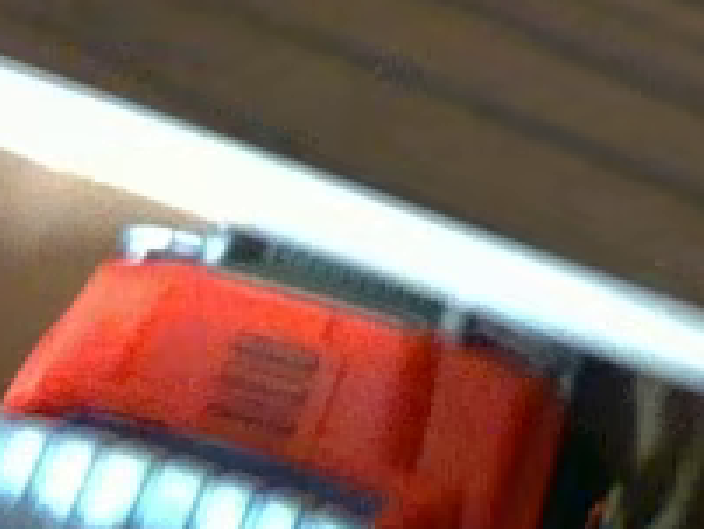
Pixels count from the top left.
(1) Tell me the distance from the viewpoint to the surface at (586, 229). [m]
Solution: Looks like 0.155 m.
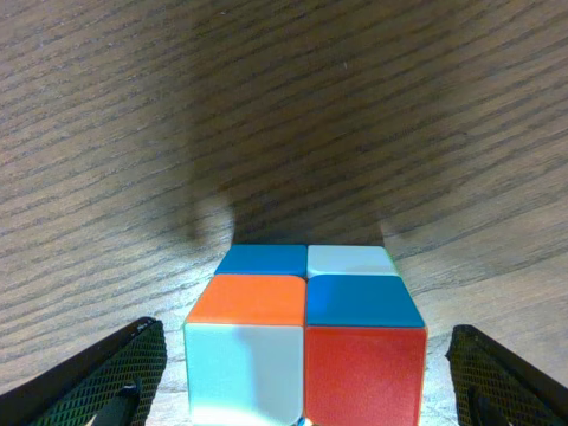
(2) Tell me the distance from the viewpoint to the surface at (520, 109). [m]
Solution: Looks like 0.109 m.
